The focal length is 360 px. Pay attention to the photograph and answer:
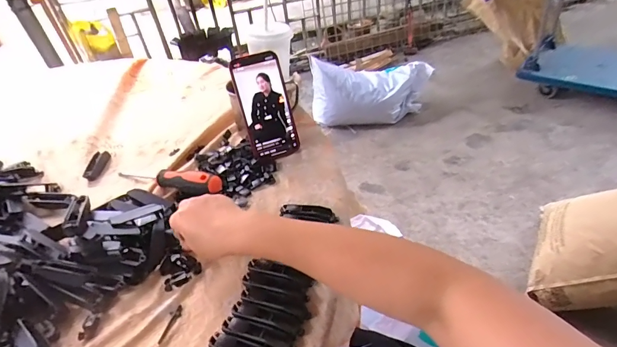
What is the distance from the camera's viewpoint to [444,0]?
5.548ft

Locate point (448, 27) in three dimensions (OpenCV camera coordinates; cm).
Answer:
(63.6, -66.3, 165.3)

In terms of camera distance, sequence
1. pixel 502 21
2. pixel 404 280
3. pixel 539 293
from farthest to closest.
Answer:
pixel 502 21 > pixel 539 293 > pixel 404 280

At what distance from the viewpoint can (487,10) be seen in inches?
51.50

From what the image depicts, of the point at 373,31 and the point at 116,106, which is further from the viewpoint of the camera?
the point at 373,31

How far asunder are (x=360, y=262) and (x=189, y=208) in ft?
0.650

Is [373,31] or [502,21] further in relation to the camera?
[373,31]

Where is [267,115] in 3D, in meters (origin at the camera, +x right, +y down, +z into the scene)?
(-0.062, -0.088, 0.550)

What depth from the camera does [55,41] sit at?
67.33 inches

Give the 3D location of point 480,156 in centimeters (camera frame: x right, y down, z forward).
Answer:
(65.8, -6.3, 138.7)

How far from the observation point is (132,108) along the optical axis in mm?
718

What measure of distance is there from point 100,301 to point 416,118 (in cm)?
140.1

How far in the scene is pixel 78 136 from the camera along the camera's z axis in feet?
2.201

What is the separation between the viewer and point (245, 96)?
53.8cm

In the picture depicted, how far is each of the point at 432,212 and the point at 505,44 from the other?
2.212ft

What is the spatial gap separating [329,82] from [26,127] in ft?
3.545

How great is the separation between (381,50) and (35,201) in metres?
1.620

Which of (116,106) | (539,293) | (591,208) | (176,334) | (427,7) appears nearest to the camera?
(176,334)

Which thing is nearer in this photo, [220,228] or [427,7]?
[220,228]

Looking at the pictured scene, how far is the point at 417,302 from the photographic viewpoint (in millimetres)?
300

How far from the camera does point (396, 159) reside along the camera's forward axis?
1.484m

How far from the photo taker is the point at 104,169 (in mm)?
587

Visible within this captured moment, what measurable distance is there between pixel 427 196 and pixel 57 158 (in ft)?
3.827
